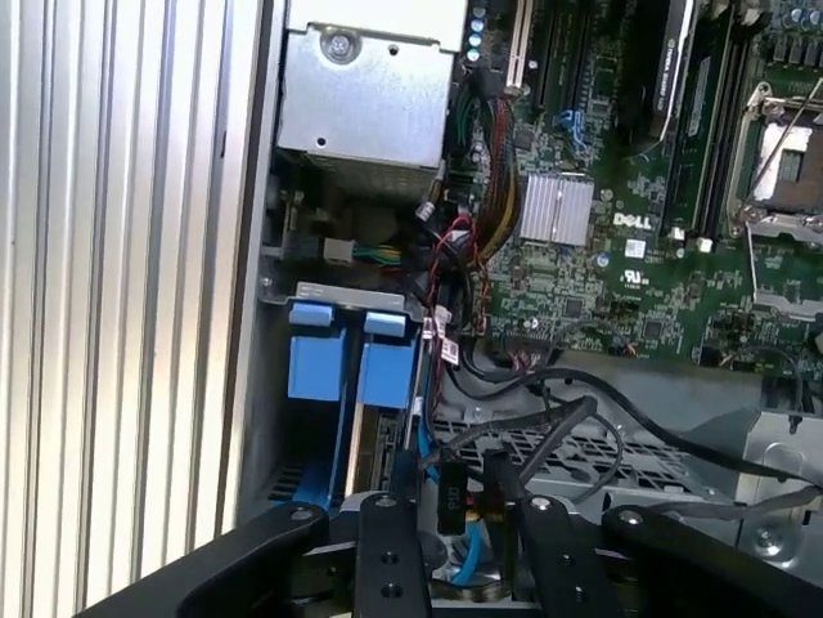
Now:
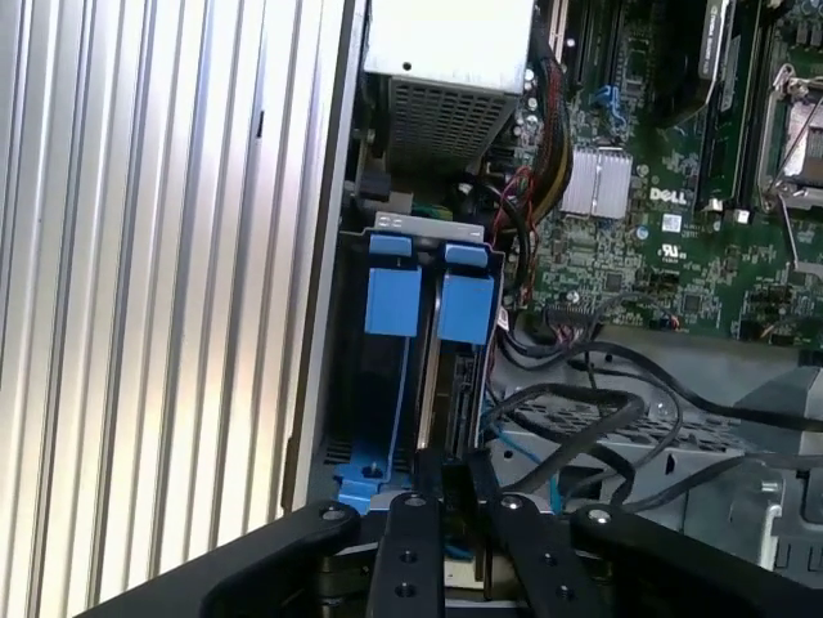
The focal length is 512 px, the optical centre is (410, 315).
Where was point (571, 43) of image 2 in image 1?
[533, 64]
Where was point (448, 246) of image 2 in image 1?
[368, 314]
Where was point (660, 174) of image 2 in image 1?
[625, 199]
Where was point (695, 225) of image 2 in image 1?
[659, 251]
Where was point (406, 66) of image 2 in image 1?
[321, 141]
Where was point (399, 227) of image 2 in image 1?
[320, 296]
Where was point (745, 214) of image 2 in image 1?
[708, 243]
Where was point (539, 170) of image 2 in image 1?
[486, 210]
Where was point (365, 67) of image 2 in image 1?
[279, 144]
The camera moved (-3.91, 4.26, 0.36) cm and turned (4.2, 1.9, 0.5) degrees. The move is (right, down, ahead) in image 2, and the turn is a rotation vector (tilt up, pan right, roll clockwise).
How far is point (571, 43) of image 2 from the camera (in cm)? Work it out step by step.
Match in image 1: (533, 64)
Lens distortion: small
Corrected for the turn = (533, 64) rotated by (-4.2, -1.9, -0.5) degrees = (510, 110)
Shift in y = 110 - 43 = 67 px
Pixels from centre = 110 - 315 = -205 px
Depth = (focal length * move down - pixels from centre * move ahead) / shift = (512 * 4.26 - (-205) * 0.36) / 67 = (2181.12 - (-73.8)) / 67 = 2254.92 / 67 = 33.7 cm
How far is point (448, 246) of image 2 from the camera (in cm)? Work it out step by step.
Match in image 1: (368, 314)
Lens distortion: small
Corrected for the turn = (368, 314) rotated by (-4.2, -1.9, -0.5) degrees = (351, 352)
Shift in y = 352 - 246 = 106 px
Pixels from centre = 352 - 315 = 37 px
Depth = (focal length * move down - pixels from centre * move ahead) / shift = (512 * 4.26 - 37 * 0.36) / 106 = (2181.12 - 13.32) / 106 = 2167.8 / 106 = 20.5 cm
